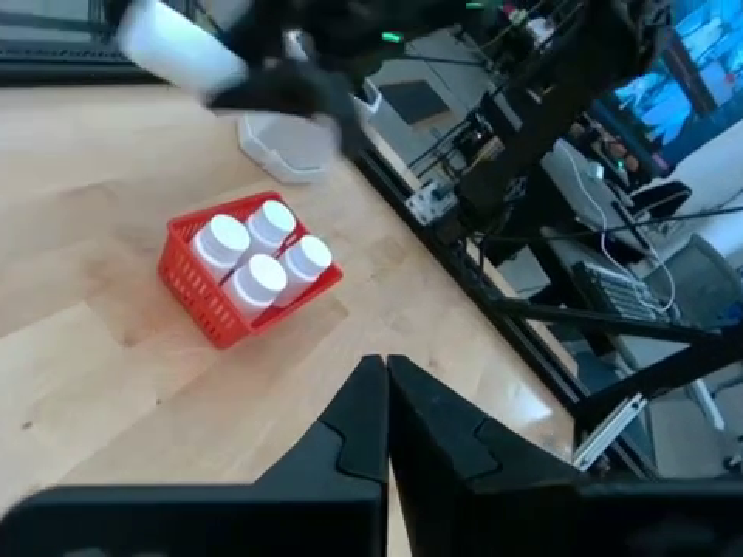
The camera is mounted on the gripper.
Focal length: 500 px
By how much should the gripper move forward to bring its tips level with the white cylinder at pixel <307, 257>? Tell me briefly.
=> Roughly 33.6 centimetres.
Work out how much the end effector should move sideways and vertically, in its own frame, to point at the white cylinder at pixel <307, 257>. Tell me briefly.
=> Move 3.5 centimetres left and 7.7 centimetres down.
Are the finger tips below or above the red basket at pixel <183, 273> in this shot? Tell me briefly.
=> In the shot, the finger tips are below the red basket at pixel <183, 273>.
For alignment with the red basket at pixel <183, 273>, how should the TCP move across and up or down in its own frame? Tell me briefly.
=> Shift 13.1 centimetres left and 7.3 centimetres down.
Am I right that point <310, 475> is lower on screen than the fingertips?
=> Yes.
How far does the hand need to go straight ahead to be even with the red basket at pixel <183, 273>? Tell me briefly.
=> Estimated 28.2 centimetres.
